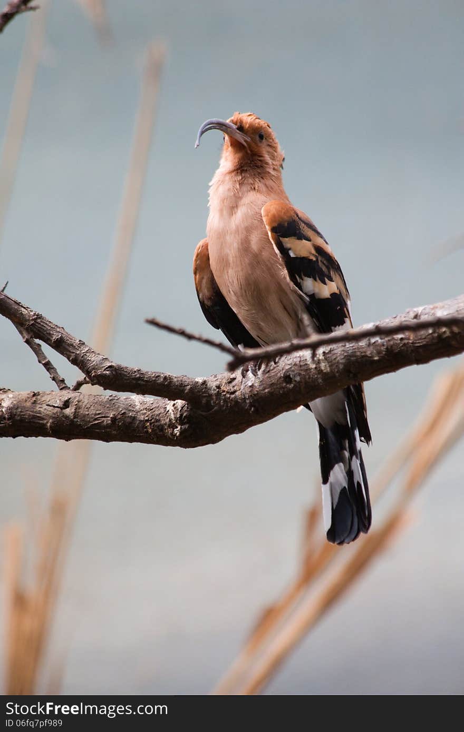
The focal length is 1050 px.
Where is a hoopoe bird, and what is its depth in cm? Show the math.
Location: (281, 299)
Opposite edges: (220, 121), (360, 531)
Apparent size = sqrt((360 - 220)^2 + (531 - 121)^2) = 433 px
Physical size ≈ 24.5 cm
Distance from the camera = focal length * physical size / apparent size = 1050 * 24.5 / 433 = 59.4 cm
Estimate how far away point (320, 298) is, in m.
0.569
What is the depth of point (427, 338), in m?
0.411
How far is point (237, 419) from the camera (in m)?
0.466
